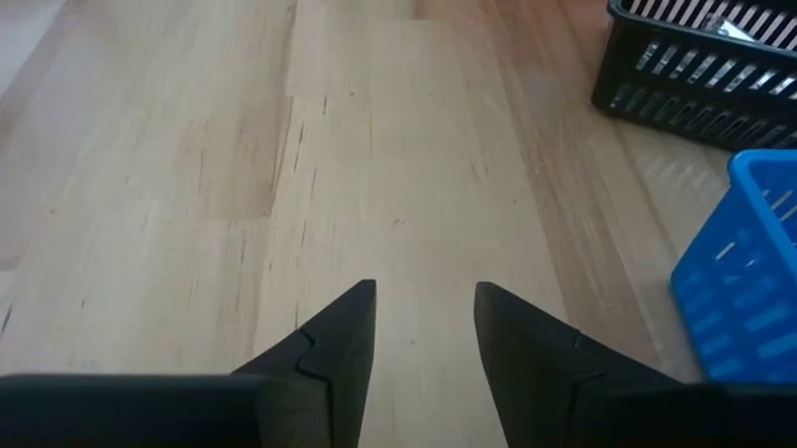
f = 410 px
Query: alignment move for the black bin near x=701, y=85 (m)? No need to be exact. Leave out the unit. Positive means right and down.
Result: 0.11, -0.05
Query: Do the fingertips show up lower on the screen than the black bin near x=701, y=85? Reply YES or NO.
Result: YES
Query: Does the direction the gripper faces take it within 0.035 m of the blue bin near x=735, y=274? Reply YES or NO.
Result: NO
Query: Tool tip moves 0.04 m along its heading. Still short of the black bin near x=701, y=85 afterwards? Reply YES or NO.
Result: YES
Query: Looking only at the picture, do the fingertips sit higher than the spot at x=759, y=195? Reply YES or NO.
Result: NO
